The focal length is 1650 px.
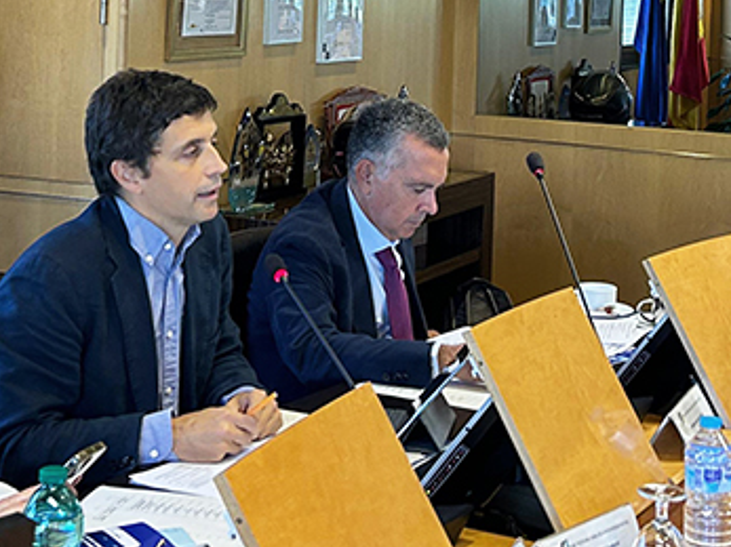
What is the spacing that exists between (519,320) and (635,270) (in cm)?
385

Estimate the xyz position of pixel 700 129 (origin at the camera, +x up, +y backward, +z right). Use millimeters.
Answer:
(510, -5819, 1184)

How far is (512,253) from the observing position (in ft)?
20.1

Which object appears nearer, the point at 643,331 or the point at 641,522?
the point at 641,522

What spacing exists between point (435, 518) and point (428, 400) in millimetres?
447

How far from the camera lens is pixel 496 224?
6156 millimetres

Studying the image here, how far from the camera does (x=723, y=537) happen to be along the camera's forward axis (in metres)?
2.13

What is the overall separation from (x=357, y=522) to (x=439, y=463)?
518 millimetres

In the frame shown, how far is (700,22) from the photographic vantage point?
5862mm

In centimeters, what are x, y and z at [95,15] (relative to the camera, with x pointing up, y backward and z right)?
(65, -411, -67)

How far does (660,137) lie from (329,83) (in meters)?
1.37

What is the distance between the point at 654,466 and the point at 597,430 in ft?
0.56

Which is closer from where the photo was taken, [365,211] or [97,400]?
[97,400]

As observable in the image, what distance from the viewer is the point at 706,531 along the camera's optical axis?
6.98ft

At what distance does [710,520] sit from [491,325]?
38 centimetres

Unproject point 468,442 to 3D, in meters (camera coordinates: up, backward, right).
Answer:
(-0.21, -2.06, 0.13)

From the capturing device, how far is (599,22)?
6011mm

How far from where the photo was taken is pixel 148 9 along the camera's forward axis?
4.18 meters

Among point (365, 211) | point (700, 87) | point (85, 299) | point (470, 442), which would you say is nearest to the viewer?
point (470, 442)

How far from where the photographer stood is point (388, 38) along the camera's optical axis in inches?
219

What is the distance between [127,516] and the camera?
2192 millimetres

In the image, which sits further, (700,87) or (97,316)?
(700,87)

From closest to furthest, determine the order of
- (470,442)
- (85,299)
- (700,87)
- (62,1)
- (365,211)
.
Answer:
(470,442)
(85,299)
(365,211)
(62,1)
(700,87)
